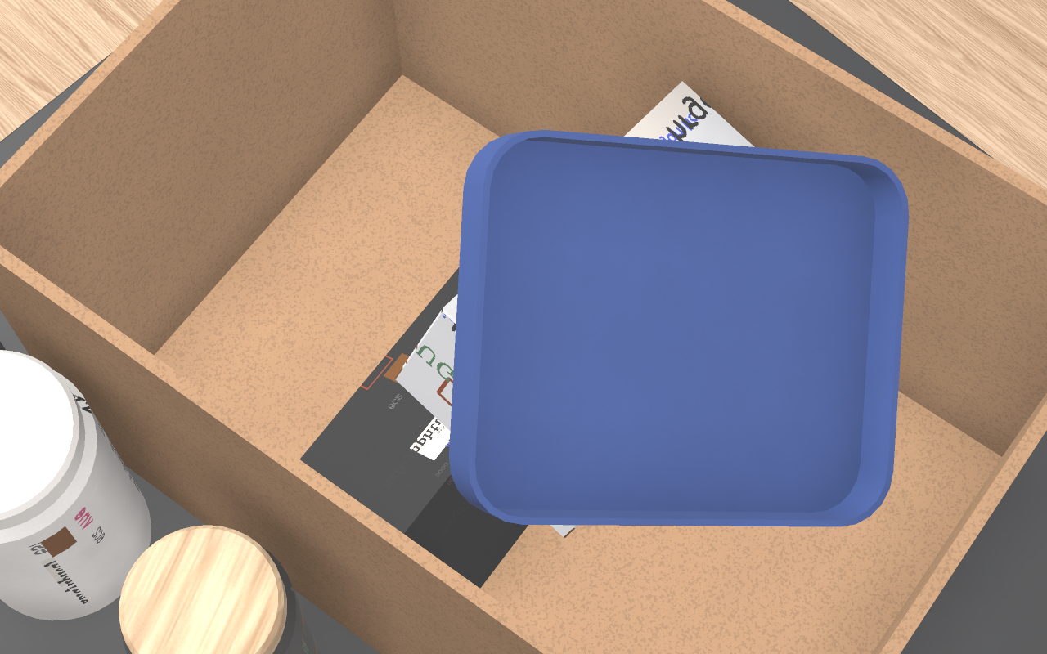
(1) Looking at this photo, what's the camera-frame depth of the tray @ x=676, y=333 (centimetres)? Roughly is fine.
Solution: Around 69 cm.
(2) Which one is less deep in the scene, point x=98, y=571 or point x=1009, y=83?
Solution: Going with point x=98, y=571.
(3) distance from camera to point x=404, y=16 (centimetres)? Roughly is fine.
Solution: Roughly 91 cm.
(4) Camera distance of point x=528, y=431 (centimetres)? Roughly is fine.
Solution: Point x=528, y=431 sits about 67 cm away.
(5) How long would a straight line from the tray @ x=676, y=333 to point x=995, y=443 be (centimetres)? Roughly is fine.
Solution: Looks like 26 cm.
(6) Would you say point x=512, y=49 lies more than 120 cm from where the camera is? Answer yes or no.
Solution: No.
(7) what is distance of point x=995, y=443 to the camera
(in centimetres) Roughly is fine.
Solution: 87 cm or so.
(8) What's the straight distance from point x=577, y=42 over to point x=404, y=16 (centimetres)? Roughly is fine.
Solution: I'd say 13 cm.
